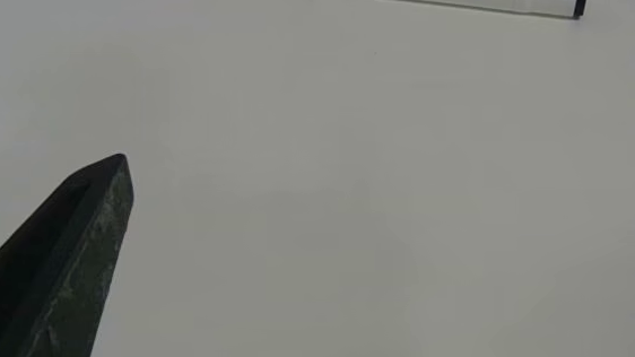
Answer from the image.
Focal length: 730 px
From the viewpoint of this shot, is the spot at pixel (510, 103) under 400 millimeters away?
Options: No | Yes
Yes

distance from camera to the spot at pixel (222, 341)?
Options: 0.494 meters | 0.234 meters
0.234 meters

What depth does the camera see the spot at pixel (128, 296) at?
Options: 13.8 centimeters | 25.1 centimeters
25.1 centimeters

